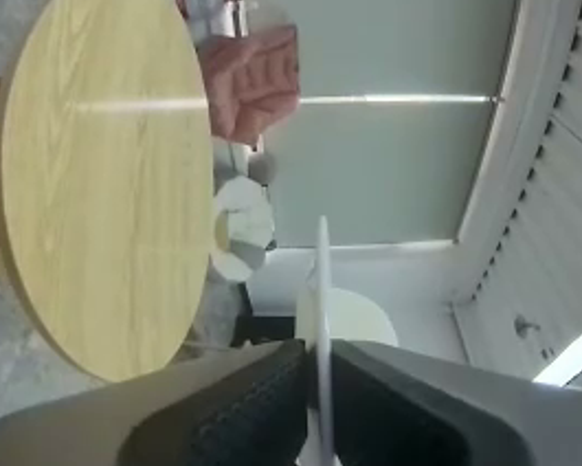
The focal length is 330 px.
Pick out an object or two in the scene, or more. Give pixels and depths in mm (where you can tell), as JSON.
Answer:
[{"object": "plate", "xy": [323, 324]}, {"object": "table", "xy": [108, 170], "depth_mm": 331}]

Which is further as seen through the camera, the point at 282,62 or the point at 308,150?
the point at 308,150

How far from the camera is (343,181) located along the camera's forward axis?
112.29 inches

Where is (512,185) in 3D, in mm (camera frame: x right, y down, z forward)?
(1921, -363, 2496)

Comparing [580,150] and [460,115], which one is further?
[460,115]

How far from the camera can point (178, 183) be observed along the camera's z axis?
541 millimetres

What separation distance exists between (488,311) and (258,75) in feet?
10.740

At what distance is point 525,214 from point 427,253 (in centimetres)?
105.1

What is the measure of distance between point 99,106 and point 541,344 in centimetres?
320.1

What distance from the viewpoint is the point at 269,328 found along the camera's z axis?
3413mm

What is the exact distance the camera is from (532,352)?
242.0cm

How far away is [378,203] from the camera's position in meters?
3.011

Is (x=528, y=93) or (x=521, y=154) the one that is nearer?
(x=528, y=93)

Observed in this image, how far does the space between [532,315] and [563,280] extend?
0.537 meters

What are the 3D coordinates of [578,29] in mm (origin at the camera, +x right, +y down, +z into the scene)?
(1967, -1326, 1514)

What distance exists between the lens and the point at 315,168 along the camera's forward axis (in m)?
2.764

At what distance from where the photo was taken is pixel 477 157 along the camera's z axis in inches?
103.07

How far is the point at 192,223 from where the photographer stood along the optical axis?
609mm
